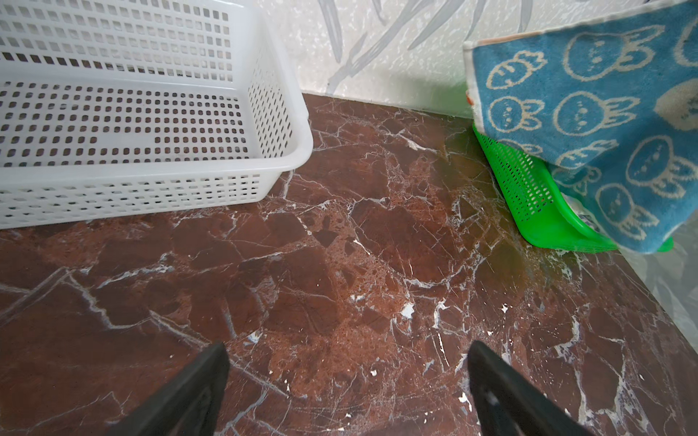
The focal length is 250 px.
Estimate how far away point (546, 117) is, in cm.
29.0
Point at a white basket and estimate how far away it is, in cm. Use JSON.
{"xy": [153, 112], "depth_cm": 30.5}
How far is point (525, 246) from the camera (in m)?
0.429
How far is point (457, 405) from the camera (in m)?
0.261
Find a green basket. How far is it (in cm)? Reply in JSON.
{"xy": [551, 226], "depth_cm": 38.1}
